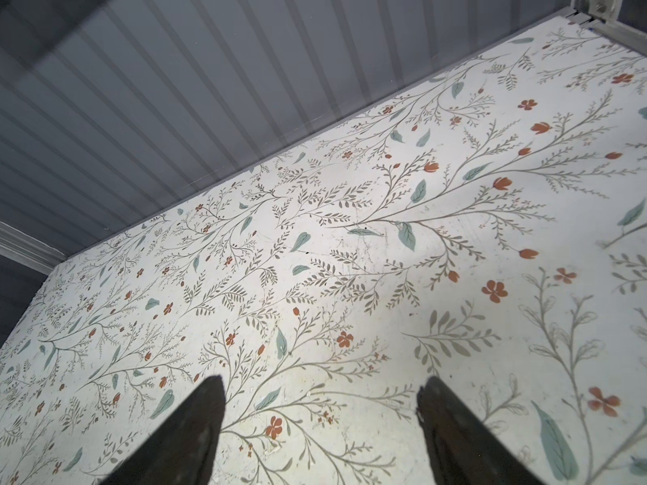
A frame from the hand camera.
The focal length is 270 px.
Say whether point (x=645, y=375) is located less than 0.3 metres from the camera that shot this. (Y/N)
Y

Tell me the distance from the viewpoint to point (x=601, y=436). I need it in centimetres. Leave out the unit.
15.1

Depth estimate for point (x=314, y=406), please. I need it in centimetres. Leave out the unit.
22.7

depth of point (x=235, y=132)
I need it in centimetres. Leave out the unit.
49.9

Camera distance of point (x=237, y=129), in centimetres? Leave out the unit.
49.4

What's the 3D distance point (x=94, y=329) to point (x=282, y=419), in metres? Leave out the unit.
0.402

